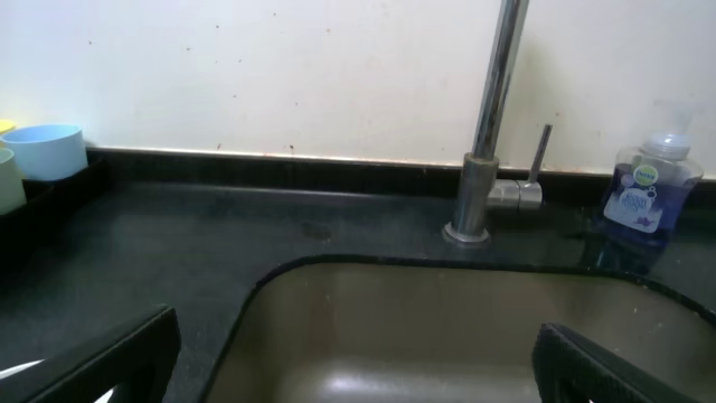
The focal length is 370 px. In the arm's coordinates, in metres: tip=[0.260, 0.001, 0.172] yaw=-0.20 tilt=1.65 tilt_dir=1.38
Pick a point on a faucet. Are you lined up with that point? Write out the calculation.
Faucet: pixel (491, 123)
Where the gripper would land, going straight down: below the image
Offset right in the image ≈ 0.109 m
Offset up in the image ≈ 0.285 m
Image right, in the arm's axes = (cos(yaw), sin(yaw)) = (cos(-0.20), sin(-0.20)) = (0.980, -0.199)
Image up, in the arm's axes = (-sin(yaw), cos(yaw)) = (0.199, 0.980)
Move = offset right * image right + offset up * image up = 0.109 * (0.980, -0.199) + 0.285 * (0.199, 0.980) = (0.164, 0.258) m
New position = tip + move = (0.260, 0.001) + (0.164, 0.258) = (0.424, 0.259) m
Length of the move = sqrt(0.164^2 + 0.258^2) = 0.306 m
Lined up (within 0.02 m)? 0.306 >= 0.02, so no
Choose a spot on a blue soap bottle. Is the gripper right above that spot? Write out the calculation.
Blue soap bottle: pixel (648, 184)
Where the gripper would land, going straight down: below the image
Offset right in the image ≈ 0.291 m
Offset up in the image ≈ 0.299 m
Image right, in the arm's axes = (cos(yaw), sin(yaw)) = (cos(-0.20), sin(-0.20)) = (0.980, -0.199)
Image up, in the arm's axes = (-sin(yaw), cos(yaw)) = (0.199, 0.980)
Move = offset right * image right + offset up * image up = 0.291 * (0.980, -0.199) + 0.299 * (0.199, 0.980) = (0.345, 0.235) m
New position = tip + move = (0.260, 0.001) + (0.345, 0.235) = (0.605, 0.236) m
Length of the move = sqrt(0.345^2 + 0.235^2) = 0.417 m
Lined up (within 0.02 m)? 0.417 >= 0.02, so no
